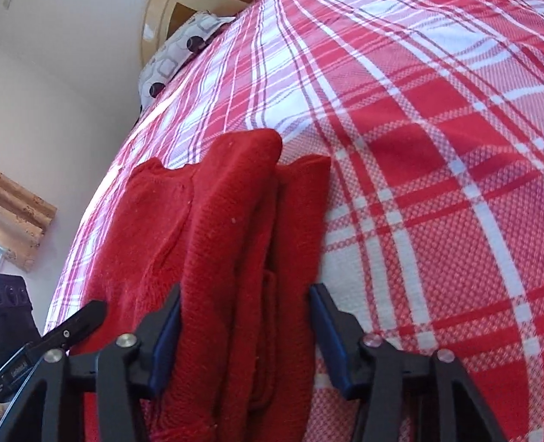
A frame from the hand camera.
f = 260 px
Relative to the camera, the spot at (327,366) sits at a depth of 8 cm.
The spot at (130,150) has a depth from the camera of 70 cm.
The range from the camera to the spot at (335,56) is 22 cm.
Looking through the camera, the spot at (375,368) is about 6 cm away.
In this photo, of the spot at (288,423) and the spot at (278,302), the one closer to the camera is the spot at (288,423).
